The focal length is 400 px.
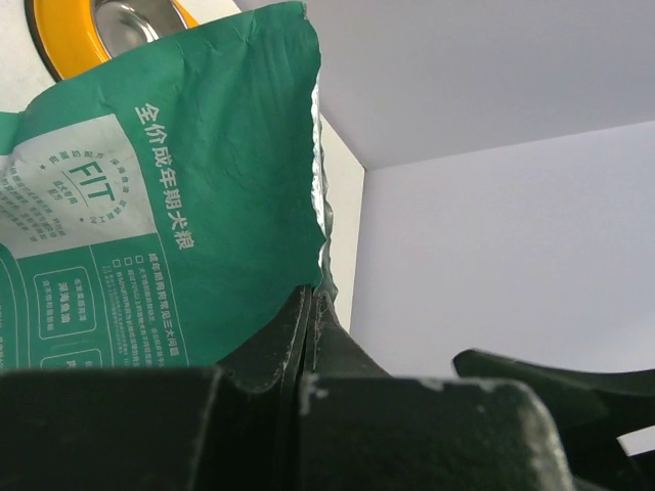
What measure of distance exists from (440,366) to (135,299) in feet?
2.652

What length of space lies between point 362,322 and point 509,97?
0.605m

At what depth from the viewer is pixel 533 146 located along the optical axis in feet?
3.118

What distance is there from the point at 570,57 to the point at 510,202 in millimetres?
315

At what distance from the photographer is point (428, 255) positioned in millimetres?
984

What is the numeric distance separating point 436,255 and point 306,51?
0.885 metres

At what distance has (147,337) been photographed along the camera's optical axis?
0.187 meters

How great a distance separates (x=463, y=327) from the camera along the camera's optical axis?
886 millimetres

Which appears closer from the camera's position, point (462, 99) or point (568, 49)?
point (568, 49)

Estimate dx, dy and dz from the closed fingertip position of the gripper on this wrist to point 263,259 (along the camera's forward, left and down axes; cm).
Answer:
(2.0, 2.1, -1.3)

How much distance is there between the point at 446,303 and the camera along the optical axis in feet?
3.026

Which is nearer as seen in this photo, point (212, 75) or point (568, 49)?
point (212, 75)

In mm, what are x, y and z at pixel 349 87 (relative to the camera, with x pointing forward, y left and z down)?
(872, -52, -354)

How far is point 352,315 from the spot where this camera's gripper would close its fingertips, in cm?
89.0

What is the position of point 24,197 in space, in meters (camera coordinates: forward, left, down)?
(0.174, 0.132, -0.023)

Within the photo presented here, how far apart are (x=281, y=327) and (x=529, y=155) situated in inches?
39.79

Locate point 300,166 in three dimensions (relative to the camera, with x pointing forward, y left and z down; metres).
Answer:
(0.149, 0.009, -0.031)

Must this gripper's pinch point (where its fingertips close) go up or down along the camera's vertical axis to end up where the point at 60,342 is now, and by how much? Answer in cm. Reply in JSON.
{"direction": "down", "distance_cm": 2.7}

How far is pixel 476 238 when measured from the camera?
94.1cm

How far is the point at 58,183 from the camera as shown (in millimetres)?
171

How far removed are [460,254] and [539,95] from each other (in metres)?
0.374

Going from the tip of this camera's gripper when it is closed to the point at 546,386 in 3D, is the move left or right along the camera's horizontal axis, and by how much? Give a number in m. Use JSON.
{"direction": "right", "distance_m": 0.112}

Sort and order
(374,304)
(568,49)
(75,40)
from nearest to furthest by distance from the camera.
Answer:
1. (75,40)
2. (568,49)
3. (374,304)

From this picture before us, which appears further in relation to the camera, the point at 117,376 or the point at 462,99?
the point at 462,99

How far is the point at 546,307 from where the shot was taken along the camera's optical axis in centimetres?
82.1

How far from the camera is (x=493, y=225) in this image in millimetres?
931

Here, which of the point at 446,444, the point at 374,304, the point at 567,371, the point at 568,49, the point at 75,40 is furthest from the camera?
the point at 374,304
